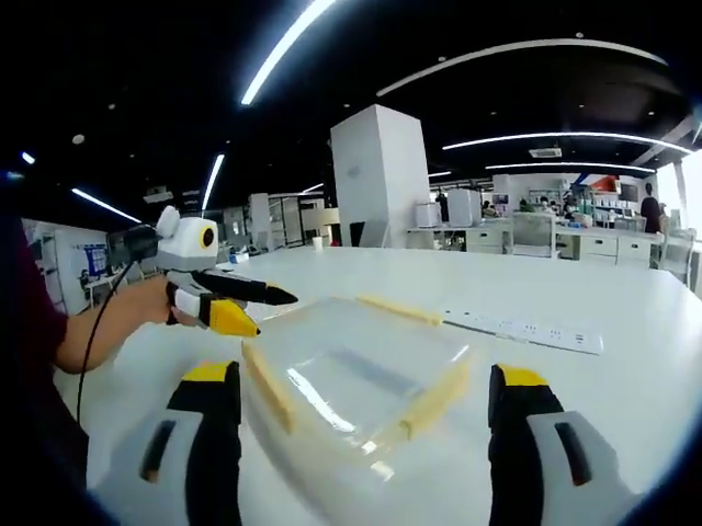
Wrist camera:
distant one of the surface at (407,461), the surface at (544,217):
the surface at (544,217)
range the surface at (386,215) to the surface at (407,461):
2.93 meters
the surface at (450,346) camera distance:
0.16 meters
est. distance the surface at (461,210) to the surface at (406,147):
1.48 meters
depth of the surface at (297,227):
6.80 meters
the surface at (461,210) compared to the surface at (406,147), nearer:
the surface at (461,210)
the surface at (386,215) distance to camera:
2.92 meters
